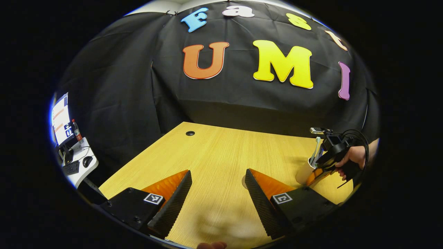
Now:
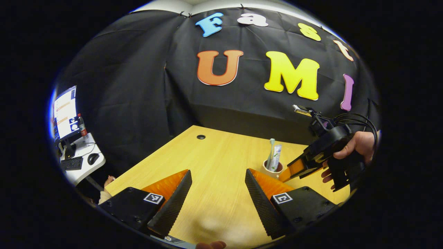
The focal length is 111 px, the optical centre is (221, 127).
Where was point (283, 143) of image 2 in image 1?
[278, 135]
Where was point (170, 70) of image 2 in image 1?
[157, 68]
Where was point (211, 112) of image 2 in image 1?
[200, 107]
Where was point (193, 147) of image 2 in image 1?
[182, 144]
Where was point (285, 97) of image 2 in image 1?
[277, 86]
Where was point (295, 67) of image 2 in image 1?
[285, 55]
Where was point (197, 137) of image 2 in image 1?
[186, 133]
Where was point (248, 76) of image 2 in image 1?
[235, 67]
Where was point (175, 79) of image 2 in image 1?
[162, 76]
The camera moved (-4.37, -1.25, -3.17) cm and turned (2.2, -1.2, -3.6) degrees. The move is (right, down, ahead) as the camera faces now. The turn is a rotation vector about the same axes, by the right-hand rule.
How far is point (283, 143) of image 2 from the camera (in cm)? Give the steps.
Match in image 1: (278, 135)
Lens distortion: too large to triangulate
Estimated depth ≈ 61.1 cm
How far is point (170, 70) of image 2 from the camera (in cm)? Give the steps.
Match in image 1: (157, 68)
Lens distortion: too large to triangulate
Estimated depth ≈ 61.6 cm
